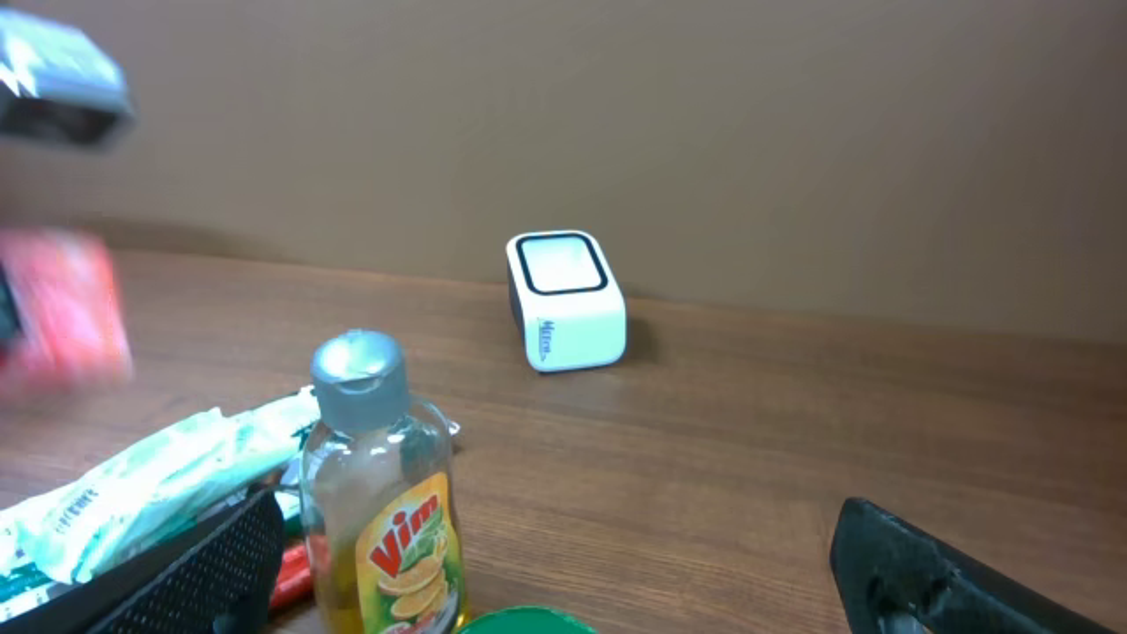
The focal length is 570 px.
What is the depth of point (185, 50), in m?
0.636
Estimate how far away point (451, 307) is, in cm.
61.4
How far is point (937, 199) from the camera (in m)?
0.523
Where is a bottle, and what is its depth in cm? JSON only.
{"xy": [377, 486], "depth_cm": 19.9}
